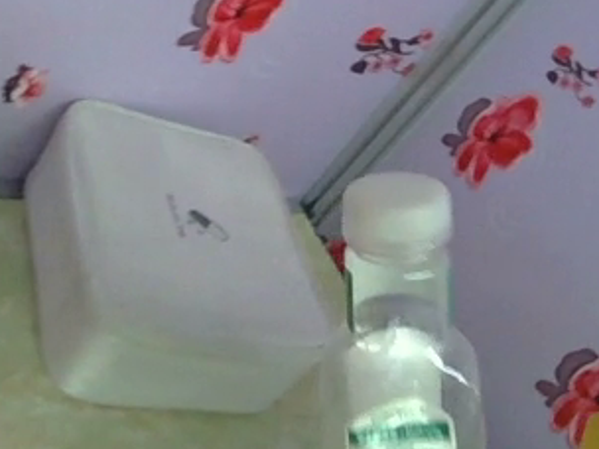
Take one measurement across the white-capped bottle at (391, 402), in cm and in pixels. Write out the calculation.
True size: about 6.3 cm
Opposite edges: (321, 405), (479, 399)
Apparent size = sqrt((479 - 321)^2 + (405 - 399)^2) = 158 px
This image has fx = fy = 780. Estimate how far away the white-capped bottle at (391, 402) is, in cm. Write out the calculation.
Depth = focal length * true size / apparent size = 780 * 6.3 / 158 = 31.1 cm
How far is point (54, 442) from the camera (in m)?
0.548
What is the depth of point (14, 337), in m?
0.593
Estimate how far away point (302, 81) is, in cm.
81.0
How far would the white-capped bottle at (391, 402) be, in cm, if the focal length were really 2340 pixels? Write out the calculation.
Depth = focal length * true size / apparent size = 2340 * 6.3 / 158 = 93.3 cm
